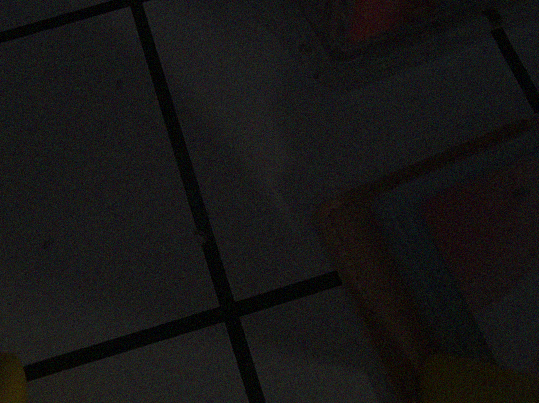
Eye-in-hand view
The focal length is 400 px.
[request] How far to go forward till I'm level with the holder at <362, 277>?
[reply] 1.6 cm
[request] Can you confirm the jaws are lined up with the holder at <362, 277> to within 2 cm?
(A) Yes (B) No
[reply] (B)
